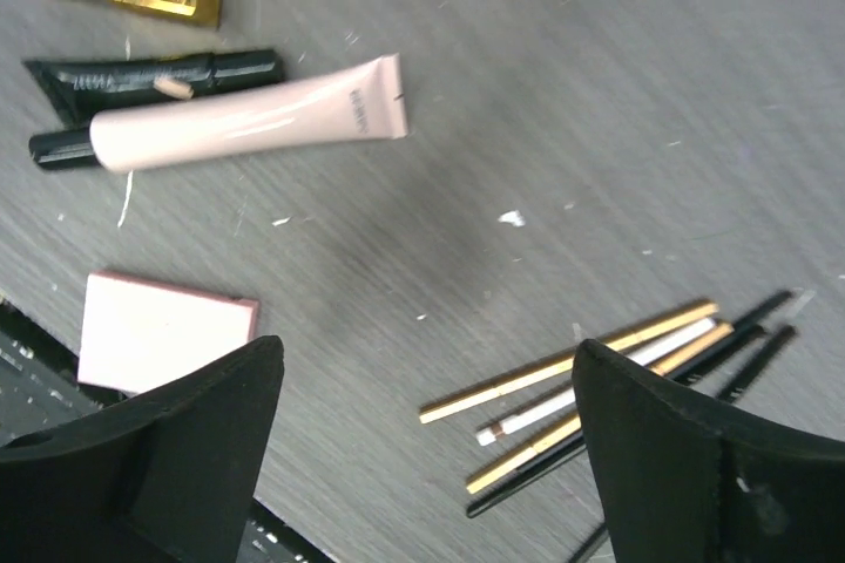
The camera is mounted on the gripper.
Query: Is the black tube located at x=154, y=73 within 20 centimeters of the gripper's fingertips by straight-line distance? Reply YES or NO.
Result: YES.
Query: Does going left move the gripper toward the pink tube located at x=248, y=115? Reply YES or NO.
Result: YES.
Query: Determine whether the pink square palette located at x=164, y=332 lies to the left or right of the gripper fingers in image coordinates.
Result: left
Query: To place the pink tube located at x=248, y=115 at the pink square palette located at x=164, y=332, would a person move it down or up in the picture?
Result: down
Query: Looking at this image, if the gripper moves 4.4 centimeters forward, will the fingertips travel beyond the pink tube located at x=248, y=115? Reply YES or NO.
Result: NO.
